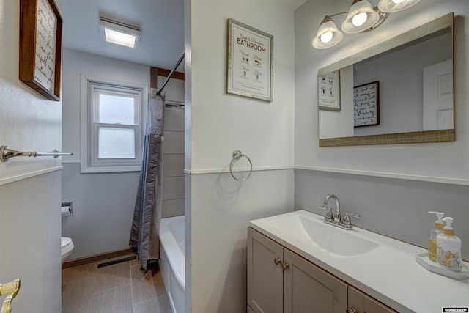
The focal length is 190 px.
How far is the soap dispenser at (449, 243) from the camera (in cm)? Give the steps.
Endpoints: (449, 216), (449, 269)
Physical span ≈ 19.2 cm
Apparent span = 269 − 216 = 53 px
Depth = focal length × physical span ÷ apparent span = 190 × 19.2 ÷ 53 = 68.8 cm
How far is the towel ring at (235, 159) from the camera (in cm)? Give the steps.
Endpoints: (239, 150), (239, 181)
Physical span ≈ 20.7 cm
Apparent span = 181 − 150 = 31 px
Depth = focal length × physical span ÷ apparent span = 190 × 20.7 ÷ 31 = 126.9 cm
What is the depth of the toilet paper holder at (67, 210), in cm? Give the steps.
Endpoints: (66, 201), (66, 216)
Physical span ≈ 16.6 cm
Apparent span = 216 − 201 = 15 px
Depth = focal length × physical span ÷ apparent span = 190 × 16.6 ÷ 15 = 210.3 cm
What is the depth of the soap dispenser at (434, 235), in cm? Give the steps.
Endpoints: (436, 211), (435, 262)
Physical span ≈ 20.3 cm
Apparent span = √((436 − 435)² + (262 − 211)²) = 51 px
Depth = focal length × physical span ÷ apparent span = 190 × 20.3 ÷ 51 = 75.6 cm
